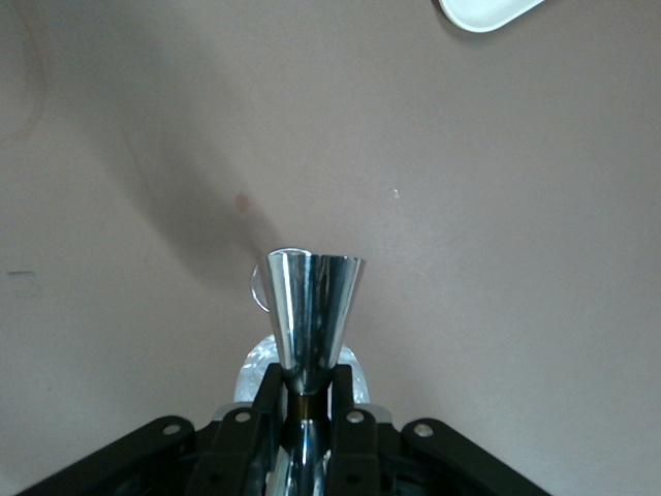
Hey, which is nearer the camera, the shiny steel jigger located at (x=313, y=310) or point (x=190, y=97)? The shiny steel jigger located at (x=313, y=310) is closer.
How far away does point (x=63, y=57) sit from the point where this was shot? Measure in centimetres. It's about 26.7 cm away.
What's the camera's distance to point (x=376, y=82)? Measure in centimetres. Around 30.1 cm.
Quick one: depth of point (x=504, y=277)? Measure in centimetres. It's 39.0 cm away.
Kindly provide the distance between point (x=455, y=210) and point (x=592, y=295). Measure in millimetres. Roughly 193 mm.
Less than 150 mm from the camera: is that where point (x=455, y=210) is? No
